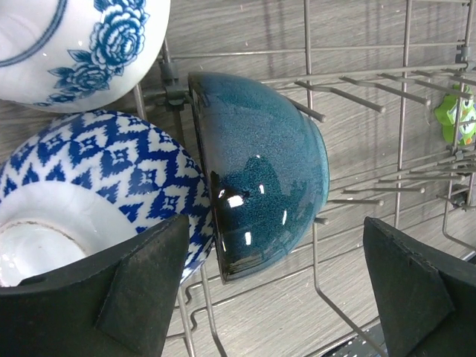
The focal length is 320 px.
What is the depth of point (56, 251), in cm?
13.0
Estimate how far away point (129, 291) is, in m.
0.088
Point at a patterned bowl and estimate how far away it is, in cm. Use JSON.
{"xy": [100, 178], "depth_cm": 13.5}
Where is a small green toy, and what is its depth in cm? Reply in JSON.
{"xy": [445, 109], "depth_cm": 38.1}
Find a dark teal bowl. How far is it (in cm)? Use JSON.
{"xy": [259, 140], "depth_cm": 14.7}
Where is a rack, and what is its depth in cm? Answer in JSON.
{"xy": [410, 180], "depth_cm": 36.0}
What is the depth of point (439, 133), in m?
0.405
